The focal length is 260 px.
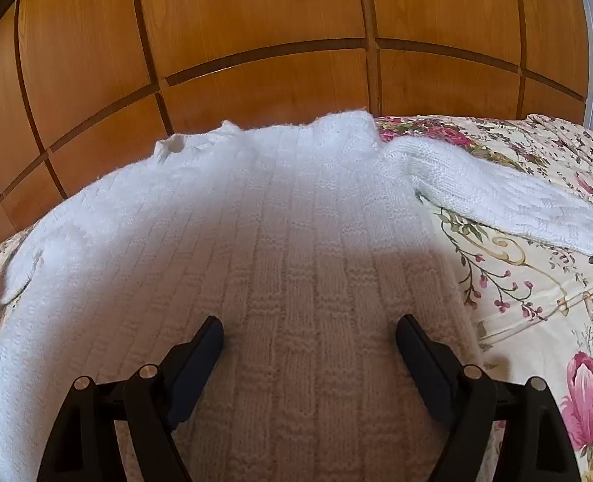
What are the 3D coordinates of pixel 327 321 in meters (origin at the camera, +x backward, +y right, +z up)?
(-0.113, 0.014, -0.037)

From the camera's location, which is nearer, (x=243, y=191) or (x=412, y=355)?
(x=412, y=355)

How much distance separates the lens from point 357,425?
0.076m

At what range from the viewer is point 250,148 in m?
0.267

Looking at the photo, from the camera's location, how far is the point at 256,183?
0.213 metres

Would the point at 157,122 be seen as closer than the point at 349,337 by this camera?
No

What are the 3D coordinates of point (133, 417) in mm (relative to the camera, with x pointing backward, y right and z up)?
(-46, -44, -45)

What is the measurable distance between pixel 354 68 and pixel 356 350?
450 mm

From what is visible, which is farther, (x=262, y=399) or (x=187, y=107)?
(x=187, y=107)

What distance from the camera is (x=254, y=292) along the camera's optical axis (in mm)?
131

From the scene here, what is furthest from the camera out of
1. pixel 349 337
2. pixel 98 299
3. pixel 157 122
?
pixel 157 122

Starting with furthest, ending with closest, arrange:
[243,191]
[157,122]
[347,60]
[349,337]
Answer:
[157,122] → [347,60] → [243,191] → [349,337]

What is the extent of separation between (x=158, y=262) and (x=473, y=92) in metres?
0.607

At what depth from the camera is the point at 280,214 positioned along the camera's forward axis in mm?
176

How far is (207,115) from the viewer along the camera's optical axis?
0.417m

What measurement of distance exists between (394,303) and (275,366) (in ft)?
0.203

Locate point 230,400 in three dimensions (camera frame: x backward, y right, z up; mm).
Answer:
(-90, -28, -65)

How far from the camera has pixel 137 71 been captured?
33.7cm

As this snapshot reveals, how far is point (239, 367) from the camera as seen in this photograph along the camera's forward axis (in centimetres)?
10.1

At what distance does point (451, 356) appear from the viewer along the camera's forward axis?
7.0 cm

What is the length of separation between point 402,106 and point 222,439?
534 mm

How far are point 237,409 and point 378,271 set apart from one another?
9.5 cm
